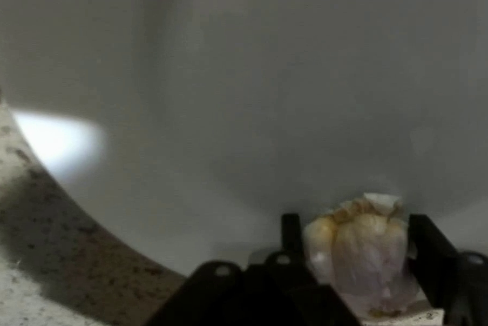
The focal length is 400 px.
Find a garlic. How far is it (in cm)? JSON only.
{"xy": [370, 259], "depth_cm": 14.4}
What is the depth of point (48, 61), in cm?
9.8
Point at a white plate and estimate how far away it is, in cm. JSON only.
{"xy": [256, 119], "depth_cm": 13.0}
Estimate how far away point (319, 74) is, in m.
0.119
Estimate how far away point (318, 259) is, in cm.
15.0
